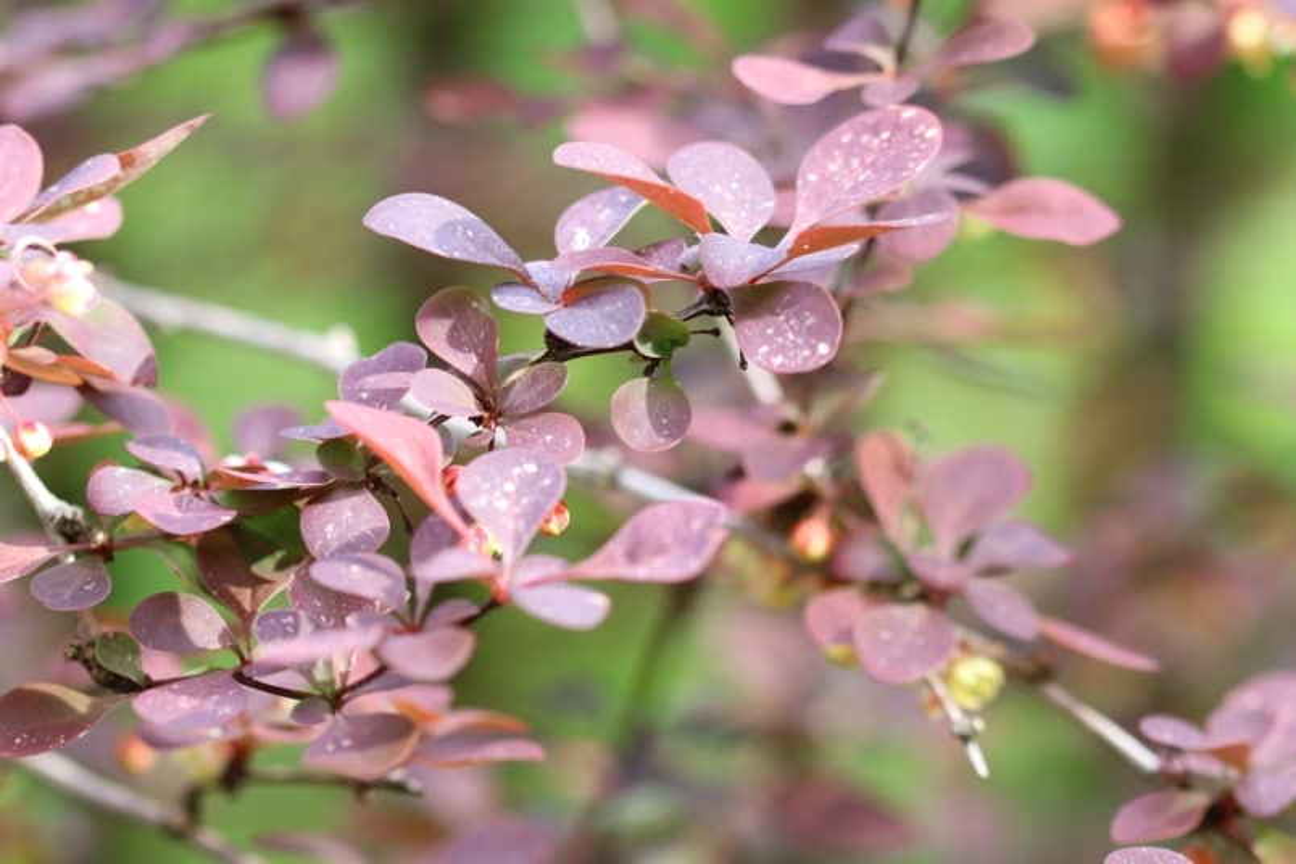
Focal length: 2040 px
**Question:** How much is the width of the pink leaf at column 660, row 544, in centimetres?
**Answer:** 0.9 centimetres

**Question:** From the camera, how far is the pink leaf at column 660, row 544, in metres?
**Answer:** Its depth is about 0.227 metres.

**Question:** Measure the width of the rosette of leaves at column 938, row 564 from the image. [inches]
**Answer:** Maybe 1.3 inches.

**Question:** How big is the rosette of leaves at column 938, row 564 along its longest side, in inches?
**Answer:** 1.9 inches.

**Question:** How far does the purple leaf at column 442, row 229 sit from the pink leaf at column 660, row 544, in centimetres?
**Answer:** Roughly 4.6 centimetres.

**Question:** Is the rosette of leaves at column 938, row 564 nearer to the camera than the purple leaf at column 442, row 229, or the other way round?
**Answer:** It's the purple leaf.

